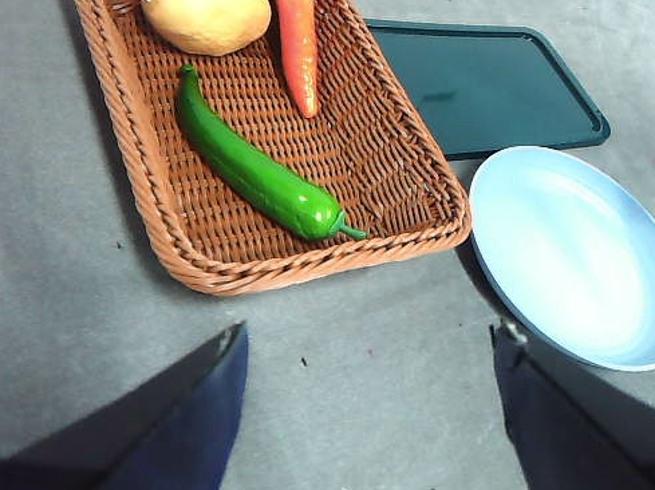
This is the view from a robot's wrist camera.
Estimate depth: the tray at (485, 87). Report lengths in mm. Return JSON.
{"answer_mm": 560}

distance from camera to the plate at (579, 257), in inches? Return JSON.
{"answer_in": 18.8}

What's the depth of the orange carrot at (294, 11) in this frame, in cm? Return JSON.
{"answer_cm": 43.0}

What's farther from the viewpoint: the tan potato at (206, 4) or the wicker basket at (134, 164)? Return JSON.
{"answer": "tan potato"}

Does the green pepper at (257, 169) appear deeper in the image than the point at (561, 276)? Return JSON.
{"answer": false}

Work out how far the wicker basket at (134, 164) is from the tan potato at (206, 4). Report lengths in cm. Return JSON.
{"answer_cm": 13.7}

